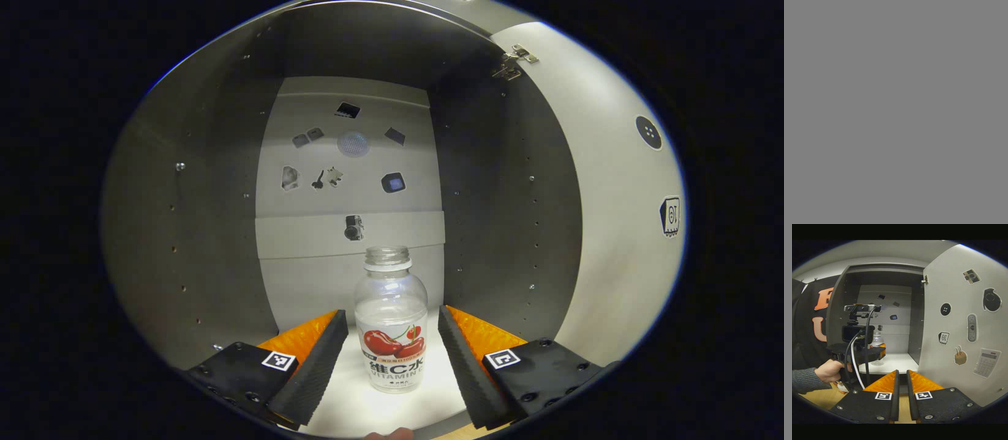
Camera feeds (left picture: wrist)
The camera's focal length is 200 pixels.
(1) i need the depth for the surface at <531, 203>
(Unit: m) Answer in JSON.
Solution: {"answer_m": 0.20}
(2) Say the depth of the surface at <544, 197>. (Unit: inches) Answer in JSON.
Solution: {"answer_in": 7}
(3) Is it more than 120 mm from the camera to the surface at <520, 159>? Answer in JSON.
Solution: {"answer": true}
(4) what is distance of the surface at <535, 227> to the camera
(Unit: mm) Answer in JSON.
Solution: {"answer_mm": 196}
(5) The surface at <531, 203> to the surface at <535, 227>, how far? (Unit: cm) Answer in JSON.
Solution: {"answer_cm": 4}
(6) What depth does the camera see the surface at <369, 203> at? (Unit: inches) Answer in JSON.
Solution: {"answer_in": 13}
